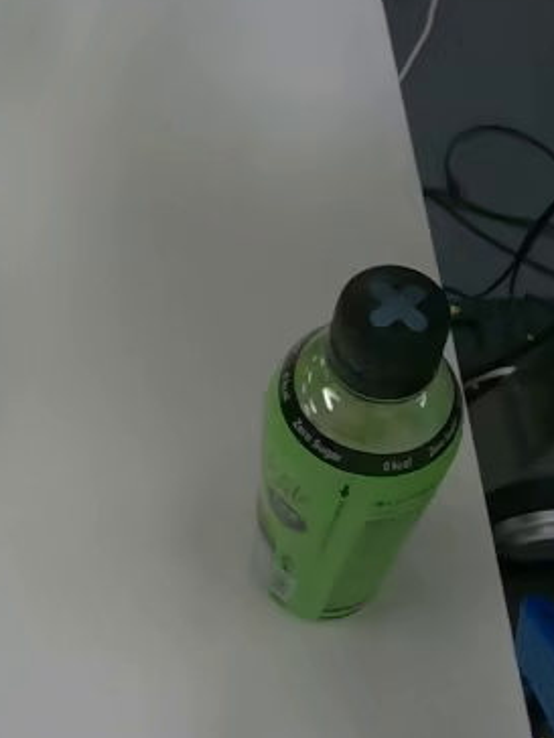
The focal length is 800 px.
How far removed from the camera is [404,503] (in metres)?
0.248

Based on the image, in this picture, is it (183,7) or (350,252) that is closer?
(350,252)

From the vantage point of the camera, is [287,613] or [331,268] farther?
[331,268]

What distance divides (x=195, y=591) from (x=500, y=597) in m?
0.145

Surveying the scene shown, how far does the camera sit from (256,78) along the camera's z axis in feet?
1.866

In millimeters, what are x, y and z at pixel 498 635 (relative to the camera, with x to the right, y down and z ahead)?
(103, 124, 372)

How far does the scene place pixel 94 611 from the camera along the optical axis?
1.200 feet

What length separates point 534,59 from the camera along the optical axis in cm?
173.3

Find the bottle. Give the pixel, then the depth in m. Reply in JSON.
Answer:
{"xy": [358, 473], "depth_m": 0.233}

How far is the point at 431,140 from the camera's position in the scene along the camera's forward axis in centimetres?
159.9

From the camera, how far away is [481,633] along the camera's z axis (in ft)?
1.221

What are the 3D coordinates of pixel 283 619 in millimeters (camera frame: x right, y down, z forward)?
(3, 117, 370)

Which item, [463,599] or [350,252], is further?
[350,252]

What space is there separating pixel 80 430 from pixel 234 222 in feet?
0.549

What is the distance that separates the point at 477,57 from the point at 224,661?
5.417 ft

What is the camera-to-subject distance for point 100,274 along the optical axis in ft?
1.545

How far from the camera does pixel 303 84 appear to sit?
567 mm

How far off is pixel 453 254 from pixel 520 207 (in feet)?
0.578
